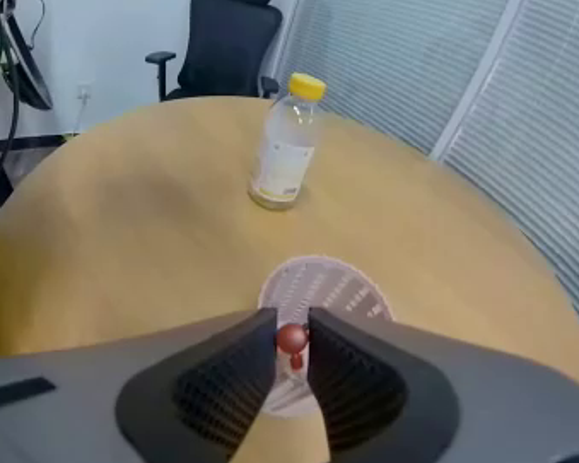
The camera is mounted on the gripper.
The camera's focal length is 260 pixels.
<question>How much distance separates the camera from the holder seen at x=330, y=289?</question>
<answer>The estimated depth of the holder seen at x=330, y=289 from the camera is 0.193 metres.</answer>
<question>How much distance separates the camera from the surface at x=432, y=35?</question>
<answer>The estimated depth of the surface at x=432, y=35 from the camera is 0.628 metres.</answer>
<question>How much distance separates the camera from the worktop seen at x=152, y=200?</question>
<answer>The estimated depth of the worktop seen at x=152, y=200 from the camera is 0.294 metres.</answer>
<question>How much distance separates the camera from the surface at x=157, y=284?</question>
<answer>The estimated depth of the surface at x=157, y=284 from the camera is 0.234 metres.</answer>
<question>How much distance separates the camera from the surface at x=151, y=11?</question>
<answer>The estimated depth of the surface at x=151, y=11 from the camera is 0.962 metres.</answer>
<question>How much distance separates the camera from the surface at x=193, y=272?</question>
<answer>The estimated depth of the surface at x=193, y=272 from the camera is 0.255 metres.</answer>
<question>camera to the surface at x=86, y=152 distance pls</question>
<answer>The camera is separated from the surface at x=86, y=152 by 0.302 metres.</answer>
